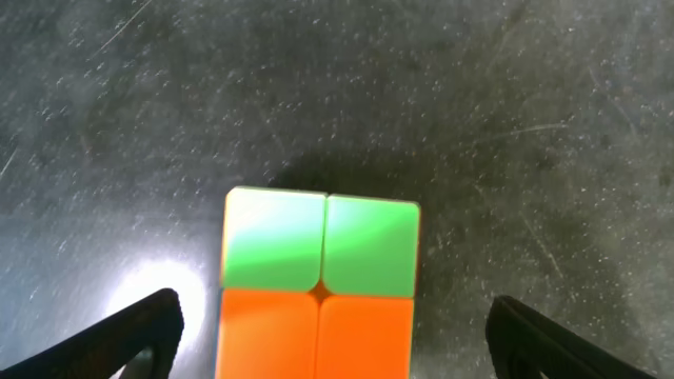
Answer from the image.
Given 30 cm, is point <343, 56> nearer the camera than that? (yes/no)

Yes

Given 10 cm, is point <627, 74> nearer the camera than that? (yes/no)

No

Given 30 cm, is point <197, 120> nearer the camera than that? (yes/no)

Yes

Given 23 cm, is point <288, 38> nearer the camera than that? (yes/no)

Yes

